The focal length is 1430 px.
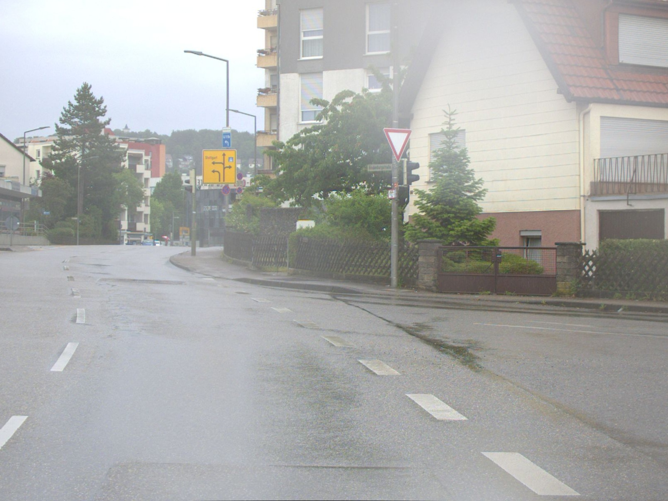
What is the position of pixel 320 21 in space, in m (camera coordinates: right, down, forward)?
(-0.62, -10.27, 64.66)

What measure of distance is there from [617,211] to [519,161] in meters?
3.59

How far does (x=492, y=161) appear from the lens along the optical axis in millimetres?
36092

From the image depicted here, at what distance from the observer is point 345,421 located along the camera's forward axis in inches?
431

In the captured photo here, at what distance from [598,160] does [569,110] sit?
151 cm

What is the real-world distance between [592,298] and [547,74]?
7784 mm

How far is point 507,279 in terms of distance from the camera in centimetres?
3024

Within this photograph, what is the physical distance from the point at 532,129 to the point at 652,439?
24667 millimetres

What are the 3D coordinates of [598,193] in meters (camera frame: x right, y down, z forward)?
(6.04, -1.30, 32.74)

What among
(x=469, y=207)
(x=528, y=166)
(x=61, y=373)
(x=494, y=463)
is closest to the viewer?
(x=494, y=463)

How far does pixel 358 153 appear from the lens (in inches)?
1657

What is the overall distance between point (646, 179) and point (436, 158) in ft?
22.5

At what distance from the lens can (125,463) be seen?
889 cm

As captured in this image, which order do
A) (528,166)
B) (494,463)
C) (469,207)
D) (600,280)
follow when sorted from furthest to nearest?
(528,166) > (469,207) > (600,280) > (494,463)

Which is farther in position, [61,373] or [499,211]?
[499,211]

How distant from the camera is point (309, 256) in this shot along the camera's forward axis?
35803 mm

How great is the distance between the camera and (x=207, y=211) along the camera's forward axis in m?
51.1

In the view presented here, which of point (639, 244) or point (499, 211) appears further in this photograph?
point (499, 211)

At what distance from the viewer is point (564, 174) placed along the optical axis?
110ft

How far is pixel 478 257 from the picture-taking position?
31.9 m

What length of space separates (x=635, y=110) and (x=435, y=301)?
28.7ft

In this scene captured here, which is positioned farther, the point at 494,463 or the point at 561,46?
the point at 561,46

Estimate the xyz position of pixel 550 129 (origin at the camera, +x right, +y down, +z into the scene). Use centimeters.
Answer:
(514, -286, 3403)
